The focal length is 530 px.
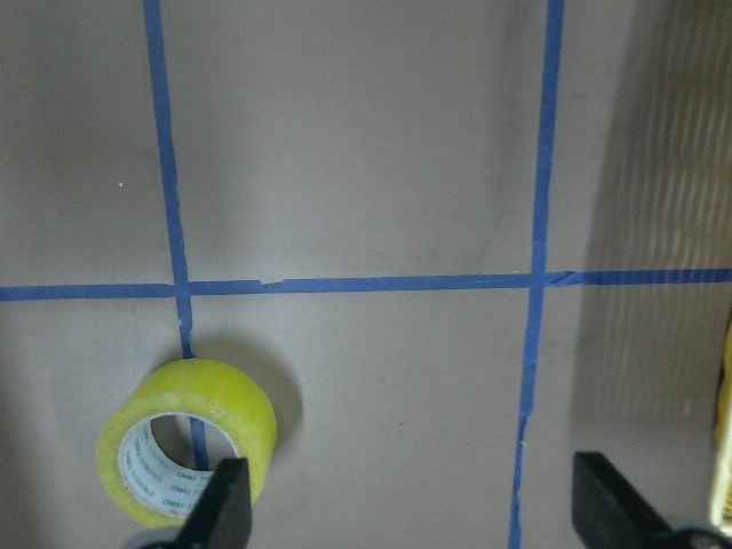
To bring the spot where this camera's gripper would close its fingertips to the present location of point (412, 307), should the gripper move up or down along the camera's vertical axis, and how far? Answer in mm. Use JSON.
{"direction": "up", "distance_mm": 36}

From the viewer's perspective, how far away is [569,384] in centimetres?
38.4

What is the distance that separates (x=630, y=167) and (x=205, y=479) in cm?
37.3

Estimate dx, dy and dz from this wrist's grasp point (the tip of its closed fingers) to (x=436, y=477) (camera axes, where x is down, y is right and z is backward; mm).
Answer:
(96, 40, -244)

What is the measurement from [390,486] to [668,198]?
28.5 centimetres

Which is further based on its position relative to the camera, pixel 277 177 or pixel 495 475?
pixel 495 475

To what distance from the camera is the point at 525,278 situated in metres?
0.363

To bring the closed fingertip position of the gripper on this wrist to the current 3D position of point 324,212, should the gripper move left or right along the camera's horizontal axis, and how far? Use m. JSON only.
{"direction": "left", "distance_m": 0.041}

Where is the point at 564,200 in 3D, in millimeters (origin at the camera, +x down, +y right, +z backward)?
(-50, 130, -349)

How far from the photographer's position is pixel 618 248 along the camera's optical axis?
0.358 meters

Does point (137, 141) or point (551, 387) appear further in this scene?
point (551, 387)

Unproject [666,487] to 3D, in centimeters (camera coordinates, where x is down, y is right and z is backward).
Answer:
(16.3, 23.0, -40.6)

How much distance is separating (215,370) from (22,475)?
0.617 ft

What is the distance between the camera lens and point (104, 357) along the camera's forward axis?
38.1 centimetres

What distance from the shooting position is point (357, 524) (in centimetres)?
41.6

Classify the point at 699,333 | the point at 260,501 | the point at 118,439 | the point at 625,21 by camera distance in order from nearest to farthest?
1. the point at 625,21
2. the point at 118,439
3. the point at 699,333
4. the point at 260,501

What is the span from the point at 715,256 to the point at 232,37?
0.347m

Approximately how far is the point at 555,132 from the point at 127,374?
13.36 inches

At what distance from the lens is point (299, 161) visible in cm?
34.2

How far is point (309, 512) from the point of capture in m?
0.414

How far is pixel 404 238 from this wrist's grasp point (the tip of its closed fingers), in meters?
0.213

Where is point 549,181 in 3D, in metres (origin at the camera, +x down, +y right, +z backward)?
(-0.062, 0.119, -0.346)

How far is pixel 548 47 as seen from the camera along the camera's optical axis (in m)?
0.324

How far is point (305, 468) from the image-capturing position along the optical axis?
0.404 meters

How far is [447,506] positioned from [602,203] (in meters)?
0.253

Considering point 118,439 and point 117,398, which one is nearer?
point 118,439

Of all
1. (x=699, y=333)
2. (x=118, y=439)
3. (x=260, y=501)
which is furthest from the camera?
(x=260, y=501)
